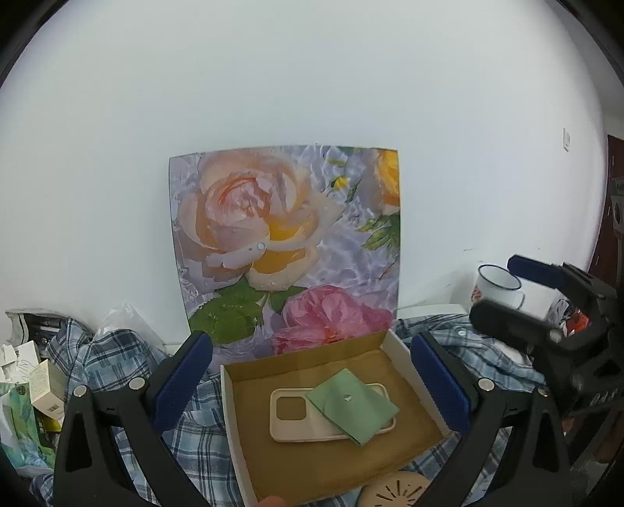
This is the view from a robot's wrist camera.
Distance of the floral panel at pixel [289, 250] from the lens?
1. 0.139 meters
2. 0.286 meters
2. 0.286 meters
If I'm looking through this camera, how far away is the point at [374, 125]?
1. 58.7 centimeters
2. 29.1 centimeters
2. 29.1 centimeters
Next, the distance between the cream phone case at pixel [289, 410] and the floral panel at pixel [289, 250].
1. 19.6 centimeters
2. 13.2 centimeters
1. 19.6 centimeters
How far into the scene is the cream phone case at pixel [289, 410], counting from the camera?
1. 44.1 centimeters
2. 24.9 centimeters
2. 24.9 centimeters
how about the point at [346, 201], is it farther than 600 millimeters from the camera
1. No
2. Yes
1. No
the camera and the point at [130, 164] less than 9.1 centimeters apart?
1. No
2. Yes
1. No
